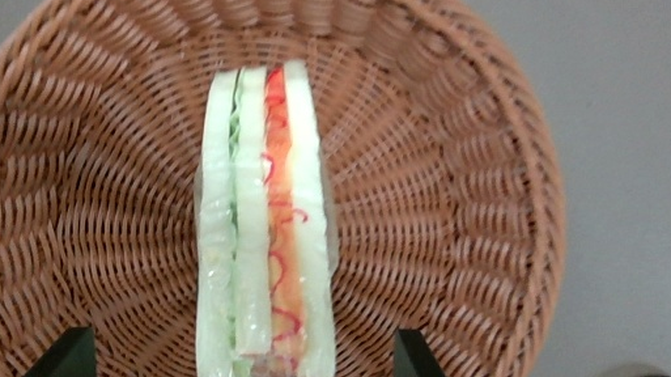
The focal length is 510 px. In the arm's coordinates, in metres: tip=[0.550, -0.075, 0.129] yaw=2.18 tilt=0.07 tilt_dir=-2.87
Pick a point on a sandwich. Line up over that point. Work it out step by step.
Sandwich: pixel (263, 248)
Where the gripper would land: (249, 329)
Offset right in the picture ≈ 0.004 m
Offset up in the picture ≈ 0.024 m
Picture right, in the arm's axes = (cos(yaw), sin(yaw)) = (cos(2.18), sin(2.18)) = (-0.572, 0.820)
Picture up, in the arm's axes = (-sin(yaw), cos(yaw)) = (-0.820, -0.572)
Move = offset right × picture right + offset up × picture up = 0.004 × (-0.572, 0.820) + 0.024 × (-0.820, -0.572) = (-0.022, -0.010) m
Target = tip + move = (0.550, -0.075) + (-0.022, -0.010) = (0.528, -0.085) m
Length of the move = √((-0.022)² + (-0.010)²) = 0.024 m
Lined up before moving (within 0.02 m)? 0.024 ≥ 0.02, so no
